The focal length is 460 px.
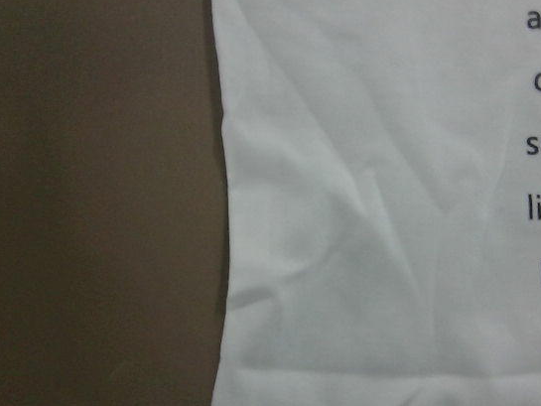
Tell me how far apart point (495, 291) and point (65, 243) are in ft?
0.478

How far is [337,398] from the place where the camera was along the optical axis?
0.154m

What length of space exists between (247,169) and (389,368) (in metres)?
0.082

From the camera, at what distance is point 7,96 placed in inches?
6.08

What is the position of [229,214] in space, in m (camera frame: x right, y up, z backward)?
(-0.014, -0.004, -0.155)

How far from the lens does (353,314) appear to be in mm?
155

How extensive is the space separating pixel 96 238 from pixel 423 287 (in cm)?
11.0

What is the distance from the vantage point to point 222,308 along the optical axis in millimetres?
155

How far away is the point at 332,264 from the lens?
0.155 meters

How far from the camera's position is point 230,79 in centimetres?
15.7

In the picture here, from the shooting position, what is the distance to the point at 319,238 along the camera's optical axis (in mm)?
155

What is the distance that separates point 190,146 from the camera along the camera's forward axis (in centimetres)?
15.6

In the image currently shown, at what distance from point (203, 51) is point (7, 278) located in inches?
3.89

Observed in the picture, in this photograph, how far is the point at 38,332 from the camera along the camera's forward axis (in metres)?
0.152

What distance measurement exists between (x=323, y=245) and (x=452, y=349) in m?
0.056

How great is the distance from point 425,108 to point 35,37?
13.4cm

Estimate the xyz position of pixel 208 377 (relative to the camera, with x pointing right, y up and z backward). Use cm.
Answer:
(-2.0, -5.7, -15.3)

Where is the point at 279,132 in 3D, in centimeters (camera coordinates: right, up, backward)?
(0.3, 2.4, -15.7)
